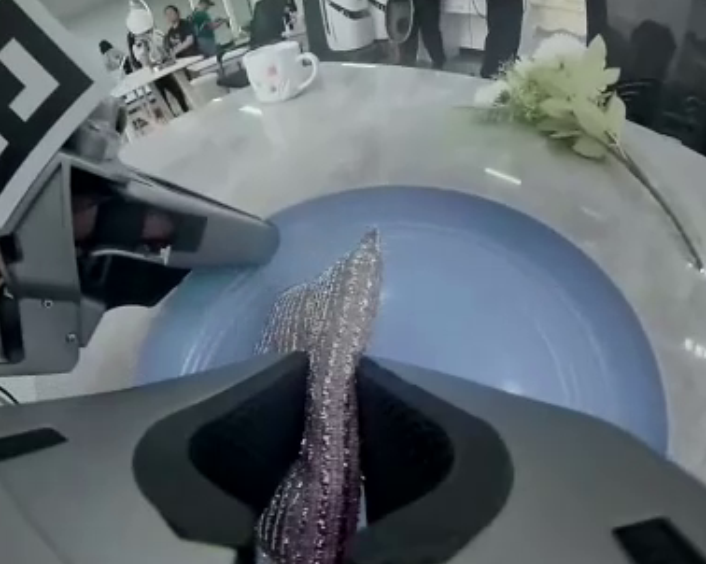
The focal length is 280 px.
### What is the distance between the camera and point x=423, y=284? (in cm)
17.5 cm

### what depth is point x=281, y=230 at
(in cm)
18.4 cm

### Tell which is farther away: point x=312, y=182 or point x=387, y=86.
point x=387, y=86

